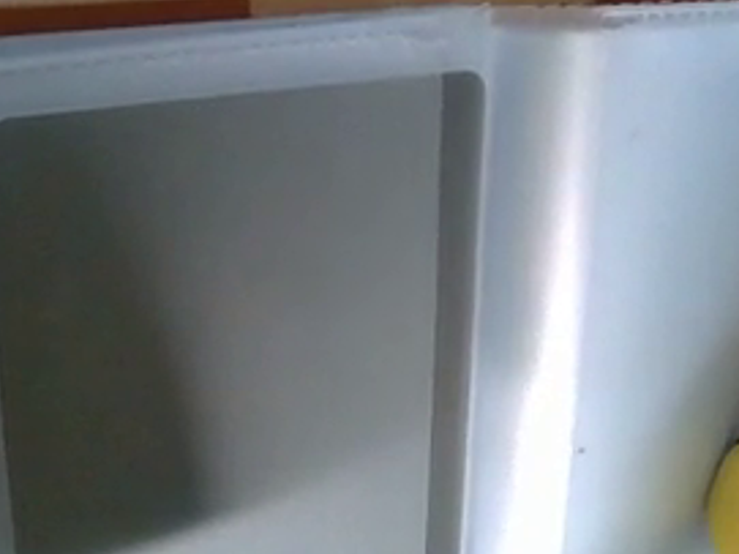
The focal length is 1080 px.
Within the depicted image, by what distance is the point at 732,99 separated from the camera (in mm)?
128

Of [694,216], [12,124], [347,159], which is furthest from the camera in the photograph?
[694,216]

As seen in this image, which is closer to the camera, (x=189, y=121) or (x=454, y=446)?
(x=189, y=121)

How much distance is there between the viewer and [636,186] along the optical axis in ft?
0.405

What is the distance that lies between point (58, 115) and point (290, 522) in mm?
51

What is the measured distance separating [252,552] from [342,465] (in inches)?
0.54

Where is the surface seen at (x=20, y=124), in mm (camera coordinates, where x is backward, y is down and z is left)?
(-89, -13, 30)

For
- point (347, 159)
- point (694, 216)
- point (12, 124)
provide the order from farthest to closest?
point (694, 216) → point (347, 159) → point (12, 124)

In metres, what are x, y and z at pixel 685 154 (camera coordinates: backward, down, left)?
(-0.126, -0.014, -0.035)

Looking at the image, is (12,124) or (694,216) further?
(694,216)

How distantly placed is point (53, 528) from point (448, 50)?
63mm

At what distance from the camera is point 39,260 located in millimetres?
94

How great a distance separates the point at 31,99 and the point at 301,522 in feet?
0.180

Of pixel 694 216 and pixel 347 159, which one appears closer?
pixel 347 159

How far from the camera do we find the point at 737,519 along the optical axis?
152 millimetres

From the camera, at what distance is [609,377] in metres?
0.130

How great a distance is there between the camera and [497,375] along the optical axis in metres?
0.126

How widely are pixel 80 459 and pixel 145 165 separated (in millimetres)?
29

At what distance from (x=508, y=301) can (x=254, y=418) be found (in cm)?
3.2

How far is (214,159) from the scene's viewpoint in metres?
0.101

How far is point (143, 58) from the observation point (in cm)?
9.4

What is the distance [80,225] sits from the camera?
95mm

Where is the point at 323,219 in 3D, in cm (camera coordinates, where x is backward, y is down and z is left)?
(-11.0, -0.6, 0.5)
